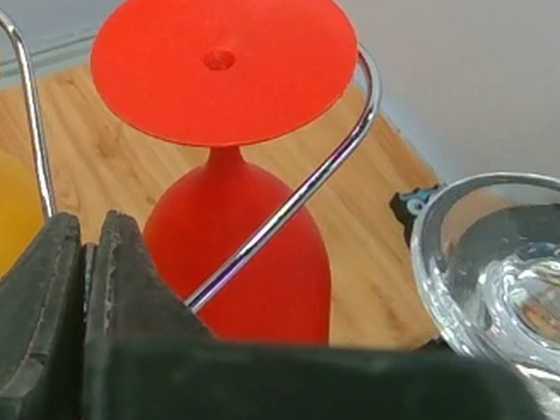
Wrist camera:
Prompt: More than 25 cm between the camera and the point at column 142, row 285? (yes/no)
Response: no

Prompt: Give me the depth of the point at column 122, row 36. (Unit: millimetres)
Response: 204

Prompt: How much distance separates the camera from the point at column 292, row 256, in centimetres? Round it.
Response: 25

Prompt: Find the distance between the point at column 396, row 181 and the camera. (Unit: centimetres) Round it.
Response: 76

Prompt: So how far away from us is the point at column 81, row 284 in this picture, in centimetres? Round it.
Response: 10

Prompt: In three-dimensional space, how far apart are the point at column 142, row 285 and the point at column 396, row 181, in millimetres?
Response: 666

